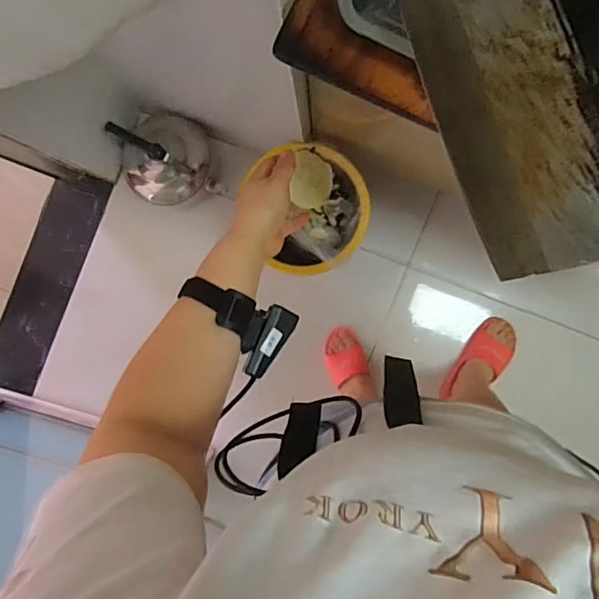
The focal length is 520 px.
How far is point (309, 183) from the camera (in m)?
0.590
